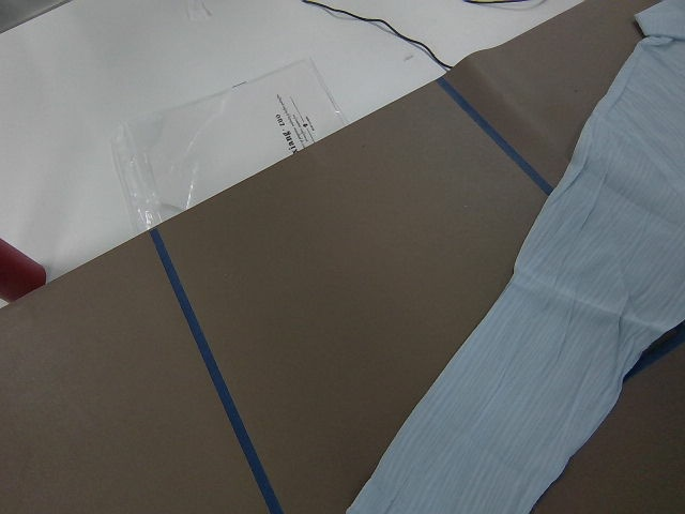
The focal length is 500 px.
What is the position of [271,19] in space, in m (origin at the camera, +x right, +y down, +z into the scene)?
(-0.127, -0.427, 0.884)

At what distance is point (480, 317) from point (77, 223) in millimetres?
585

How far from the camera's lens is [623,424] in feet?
1.416

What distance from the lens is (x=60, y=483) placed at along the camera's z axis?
46.7cm

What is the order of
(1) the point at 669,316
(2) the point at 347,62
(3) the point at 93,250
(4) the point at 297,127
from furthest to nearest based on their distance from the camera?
1. (2) the point at 347,62
2. (4) the point at 297,127
3. (3) the point at 93,250
4. (1) the point at 669,316

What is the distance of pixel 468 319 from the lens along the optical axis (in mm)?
491

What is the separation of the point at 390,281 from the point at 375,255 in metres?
0.034

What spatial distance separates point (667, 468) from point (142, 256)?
1.812ft

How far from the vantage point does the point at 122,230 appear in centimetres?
71.3

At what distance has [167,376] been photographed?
50.2 centimetres

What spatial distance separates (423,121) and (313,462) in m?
0.405

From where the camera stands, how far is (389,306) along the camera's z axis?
506 mm

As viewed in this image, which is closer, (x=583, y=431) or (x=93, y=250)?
(x=583, y=431)

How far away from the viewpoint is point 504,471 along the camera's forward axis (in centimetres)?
42.6

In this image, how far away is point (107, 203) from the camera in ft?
2.421

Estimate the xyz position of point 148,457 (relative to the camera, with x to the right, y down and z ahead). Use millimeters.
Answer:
(-183, 186, 468)

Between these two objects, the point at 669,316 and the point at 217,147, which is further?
the point at 217,147

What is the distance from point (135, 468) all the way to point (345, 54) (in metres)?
0.674

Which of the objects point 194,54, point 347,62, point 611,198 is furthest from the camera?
point 194,54

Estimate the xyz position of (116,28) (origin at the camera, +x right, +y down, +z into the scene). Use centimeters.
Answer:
(-42.2, -43.1, 92.4)

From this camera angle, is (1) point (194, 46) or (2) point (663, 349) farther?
(1) point (194, 46)

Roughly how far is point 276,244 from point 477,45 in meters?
0.499

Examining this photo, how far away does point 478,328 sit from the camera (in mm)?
485
